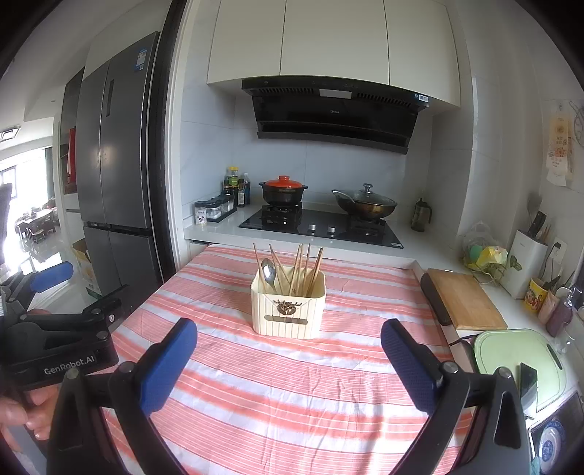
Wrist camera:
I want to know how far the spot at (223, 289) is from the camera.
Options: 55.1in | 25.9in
25.9in
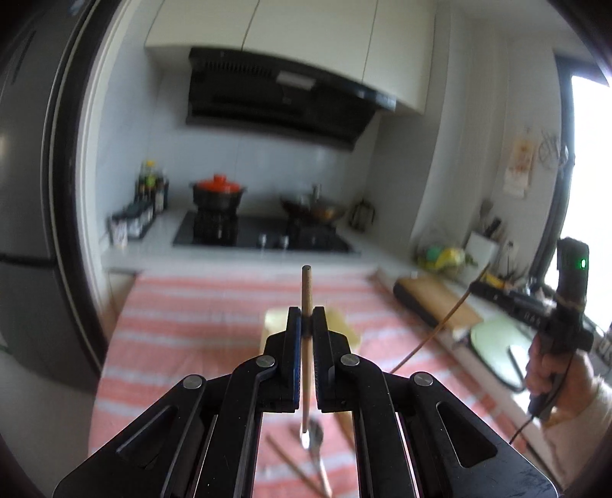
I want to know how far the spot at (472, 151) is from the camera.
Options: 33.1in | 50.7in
33.1in
